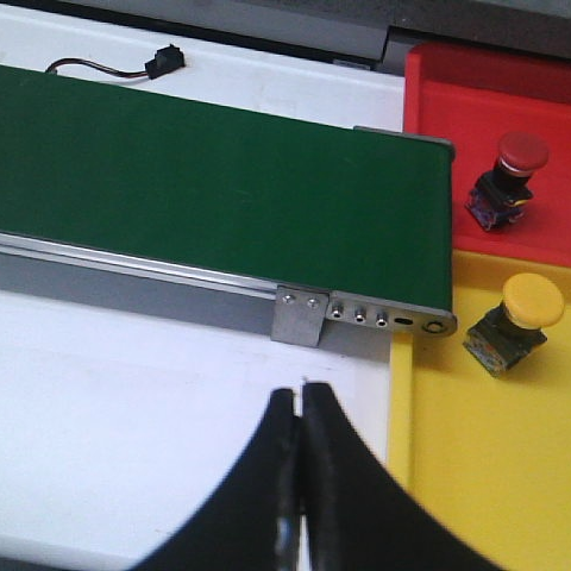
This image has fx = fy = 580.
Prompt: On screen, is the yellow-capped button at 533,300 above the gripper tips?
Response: Yes

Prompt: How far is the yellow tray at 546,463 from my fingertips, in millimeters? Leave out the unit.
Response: 321

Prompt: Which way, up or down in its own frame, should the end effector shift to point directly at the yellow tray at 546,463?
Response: down

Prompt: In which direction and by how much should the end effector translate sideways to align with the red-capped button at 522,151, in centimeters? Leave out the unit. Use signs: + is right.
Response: 16.2

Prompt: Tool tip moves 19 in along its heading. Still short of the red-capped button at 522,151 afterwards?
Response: No

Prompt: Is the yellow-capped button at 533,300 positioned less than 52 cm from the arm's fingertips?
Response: Yes

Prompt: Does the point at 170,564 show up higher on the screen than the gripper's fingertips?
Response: No

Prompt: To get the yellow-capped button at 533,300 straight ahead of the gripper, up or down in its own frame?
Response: down

